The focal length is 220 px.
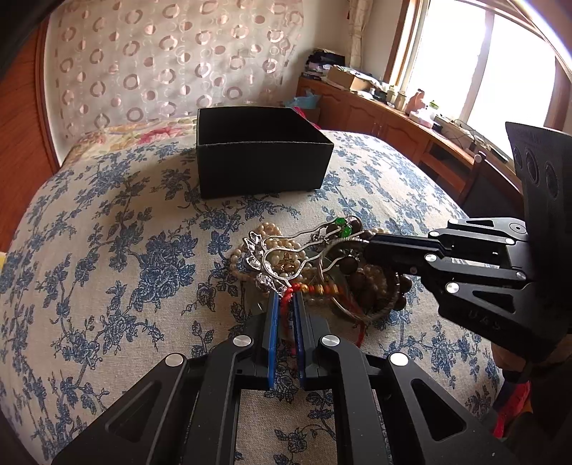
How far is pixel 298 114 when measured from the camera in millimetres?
248

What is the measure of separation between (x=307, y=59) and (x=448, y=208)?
224.8 centimetres

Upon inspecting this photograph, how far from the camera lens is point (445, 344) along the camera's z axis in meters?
0.133

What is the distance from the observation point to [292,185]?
0.713ft

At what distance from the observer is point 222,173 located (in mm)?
179

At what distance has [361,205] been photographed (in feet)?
0.763

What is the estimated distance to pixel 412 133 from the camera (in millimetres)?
1066

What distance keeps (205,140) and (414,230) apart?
0.913ft

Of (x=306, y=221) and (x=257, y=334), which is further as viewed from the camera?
(x=306, y=221)

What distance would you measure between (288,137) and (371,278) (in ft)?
0.724

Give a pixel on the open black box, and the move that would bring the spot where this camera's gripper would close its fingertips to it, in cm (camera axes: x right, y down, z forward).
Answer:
(260,161), offset (-2.2, -10.7, 5.3)

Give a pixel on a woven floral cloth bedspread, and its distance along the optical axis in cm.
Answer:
[107, 250], 13.9 cm

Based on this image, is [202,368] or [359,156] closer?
[202,368]

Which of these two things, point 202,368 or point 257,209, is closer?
point 202,368

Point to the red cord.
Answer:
(286,304)

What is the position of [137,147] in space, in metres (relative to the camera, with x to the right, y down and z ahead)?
(-0.224, -0.144, 0.254)

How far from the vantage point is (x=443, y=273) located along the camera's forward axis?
96mm

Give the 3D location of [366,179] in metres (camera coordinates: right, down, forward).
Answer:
(0.110, -0.087, 0.277)

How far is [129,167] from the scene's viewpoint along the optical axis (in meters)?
0.220

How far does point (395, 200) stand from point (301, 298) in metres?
0.214
